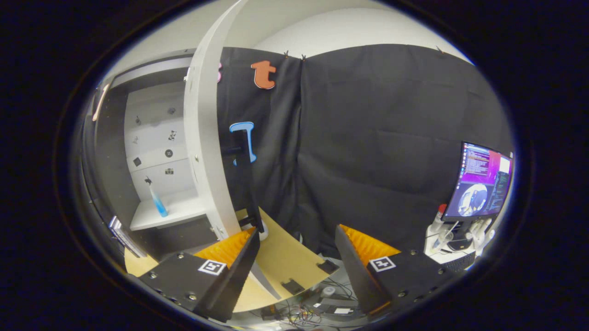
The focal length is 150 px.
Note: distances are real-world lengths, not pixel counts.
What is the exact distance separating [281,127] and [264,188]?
1.763 feet

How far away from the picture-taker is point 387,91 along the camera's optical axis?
592 millimetres

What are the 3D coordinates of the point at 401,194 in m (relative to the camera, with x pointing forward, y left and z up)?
(0.689, -0.569, -0.148)

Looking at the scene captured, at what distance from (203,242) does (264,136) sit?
842 mm

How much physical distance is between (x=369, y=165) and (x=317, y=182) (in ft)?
1.348

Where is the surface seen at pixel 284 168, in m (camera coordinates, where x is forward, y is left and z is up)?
(1.185, 0.111, 0.031)

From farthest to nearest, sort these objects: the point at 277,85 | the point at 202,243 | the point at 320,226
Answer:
the point at 320,226
the point at 277,85
the point at 202,243

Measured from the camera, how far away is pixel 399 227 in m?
0.714

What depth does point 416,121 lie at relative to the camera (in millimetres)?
539

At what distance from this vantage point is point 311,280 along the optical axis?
424mm

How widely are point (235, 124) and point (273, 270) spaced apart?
2.985 feet

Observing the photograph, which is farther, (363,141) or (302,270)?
(363,141)

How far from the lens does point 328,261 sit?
0.518 metres

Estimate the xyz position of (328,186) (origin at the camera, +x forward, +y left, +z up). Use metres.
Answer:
(1.024, -0.208, -0.122)

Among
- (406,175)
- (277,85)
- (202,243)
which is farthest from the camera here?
(277,85)

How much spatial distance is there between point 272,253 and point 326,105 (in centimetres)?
101.2

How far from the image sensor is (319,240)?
1.259 m

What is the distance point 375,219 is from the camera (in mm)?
826

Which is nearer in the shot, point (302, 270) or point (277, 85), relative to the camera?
point (302, 270)

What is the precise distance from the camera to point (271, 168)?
3.608 ft

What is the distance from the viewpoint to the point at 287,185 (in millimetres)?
1252

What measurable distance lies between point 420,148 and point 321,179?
2.260ft

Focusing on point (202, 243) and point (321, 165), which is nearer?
point (202, 243)
